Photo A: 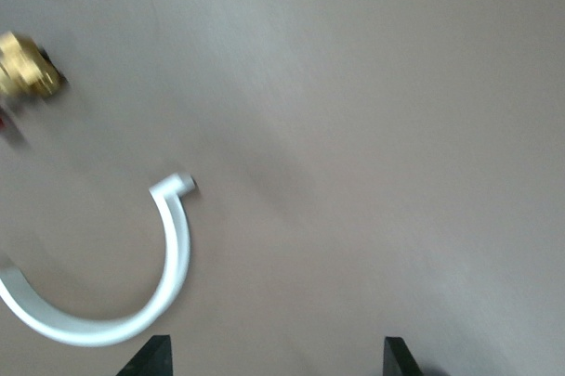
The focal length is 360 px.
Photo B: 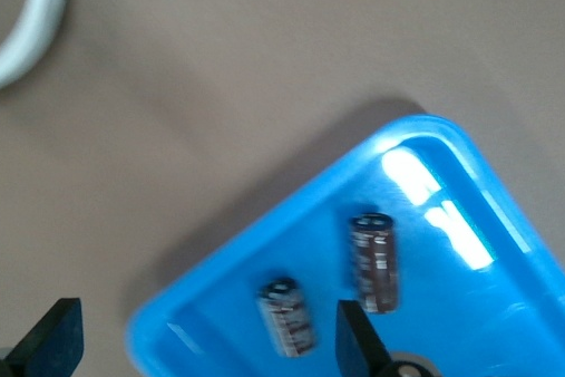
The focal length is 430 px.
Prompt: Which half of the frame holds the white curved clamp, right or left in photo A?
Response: Left

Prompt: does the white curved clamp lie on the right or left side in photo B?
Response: Left

